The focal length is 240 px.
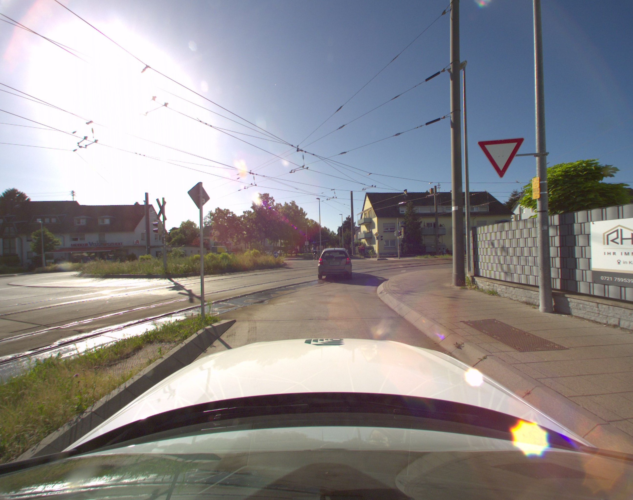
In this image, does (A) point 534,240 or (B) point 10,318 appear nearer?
(A) point 534,240

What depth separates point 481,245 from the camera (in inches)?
266

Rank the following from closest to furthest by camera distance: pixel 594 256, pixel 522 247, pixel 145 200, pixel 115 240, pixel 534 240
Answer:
1. pixel 594 256
2. pixel 534 240
3. pixel 522 247
4. pixel 145 200
5. pixel 115 240

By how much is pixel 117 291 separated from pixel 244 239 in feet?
188

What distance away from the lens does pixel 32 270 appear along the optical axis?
29384 mm

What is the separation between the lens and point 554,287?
179 inches

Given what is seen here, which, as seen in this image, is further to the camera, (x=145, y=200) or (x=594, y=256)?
(x=145, y=200)

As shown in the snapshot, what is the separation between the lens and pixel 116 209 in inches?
1695

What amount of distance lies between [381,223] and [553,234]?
35896 mm

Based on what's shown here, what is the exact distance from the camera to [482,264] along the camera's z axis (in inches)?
264

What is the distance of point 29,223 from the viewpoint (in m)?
39.5

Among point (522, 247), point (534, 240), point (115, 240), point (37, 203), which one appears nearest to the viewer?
point (534, 240)

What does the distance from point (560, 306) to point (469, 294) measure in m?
1.87

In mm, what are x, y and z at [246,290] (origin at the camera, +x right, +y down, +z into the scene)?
(-2780, 1554, 8876)

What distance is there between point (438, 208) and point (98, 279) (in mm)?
43654

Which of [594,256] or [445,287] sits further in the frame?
[445,287]

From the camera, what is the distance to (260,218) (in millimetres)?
47523

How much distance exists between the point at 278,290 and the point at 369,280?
4312mm

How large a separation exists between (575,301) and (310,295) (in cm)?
604

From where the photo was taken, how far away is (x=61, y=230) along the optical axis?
38.7 m

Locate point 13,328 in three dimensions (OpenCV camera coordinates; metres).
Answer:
(-6.42, 1.66, 4.95)

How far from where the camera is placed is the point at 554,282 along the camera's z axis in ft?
15.0

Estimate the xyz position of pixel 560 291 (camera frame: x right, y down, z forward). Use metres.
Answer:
(4.58, 0.80, 4.52)
